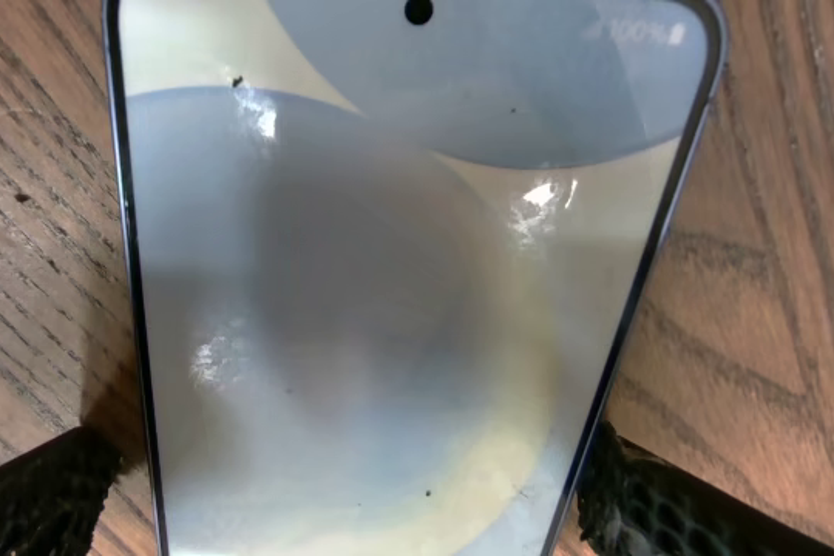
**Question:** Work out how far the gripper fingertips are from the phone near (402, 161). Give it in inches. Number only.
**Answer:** 2.2

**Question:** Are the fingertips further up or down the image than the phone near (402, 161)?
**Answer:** down

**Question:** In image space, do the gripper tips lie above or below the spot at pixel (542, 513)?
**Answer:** above

